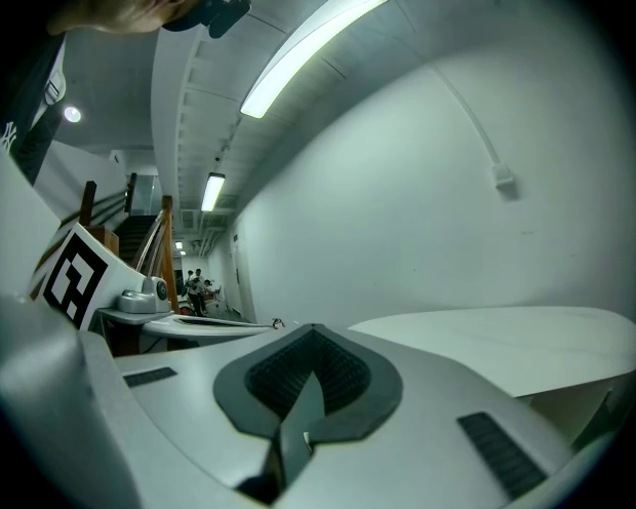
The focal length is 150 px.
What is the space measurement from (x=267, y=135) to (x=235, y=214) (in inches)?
72.01

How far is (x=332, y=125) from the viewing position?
103.4 cm

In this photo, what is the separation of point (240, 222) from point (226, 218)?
3.507ft

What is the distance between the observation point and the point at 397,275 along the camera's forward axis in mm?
829

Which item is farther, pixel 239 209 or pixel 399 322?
pixel 239 209

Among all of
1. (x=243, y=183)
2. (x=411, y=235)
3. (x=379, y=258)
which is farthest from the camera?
(x=243, y=183)

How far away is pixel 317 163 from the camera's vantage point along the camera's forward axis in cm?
119.1

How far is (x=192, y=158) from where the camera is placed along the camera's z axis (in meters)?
1.437

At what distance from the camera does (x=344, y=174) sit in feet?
3.352

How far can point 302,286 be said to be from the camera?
1480 millimetres

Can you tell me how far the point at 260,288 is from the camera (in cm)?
223.3

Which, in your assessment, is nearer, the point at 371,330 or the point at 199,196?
the point at 371,330

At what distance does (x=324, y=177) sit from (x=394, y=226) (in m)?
0.681

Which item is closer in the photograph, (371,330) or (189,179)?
(371,330)

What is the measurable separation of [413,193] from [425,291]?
530 millimetres

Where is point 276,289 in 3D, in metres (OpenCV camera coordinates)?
(-0.510, 0.436, 1.853)

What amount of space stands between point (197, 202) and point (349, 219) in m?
3.075

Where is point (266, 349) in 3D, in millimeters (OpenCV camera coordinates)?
(-27, 50, 73)

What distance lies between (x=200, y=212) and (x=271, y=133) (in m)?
2.194

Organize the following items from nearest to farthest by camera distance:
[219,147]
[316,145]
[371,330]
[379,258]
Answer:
[371,330] < [379,258] < [316,145] < [219,147]

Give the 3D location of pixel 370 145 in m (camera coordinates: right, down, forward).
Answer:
(0.341, -0.705, 0.848)

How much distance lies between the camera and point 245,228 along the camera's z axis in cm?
245.0

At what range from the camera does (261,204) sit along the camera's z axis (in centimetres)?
198.1
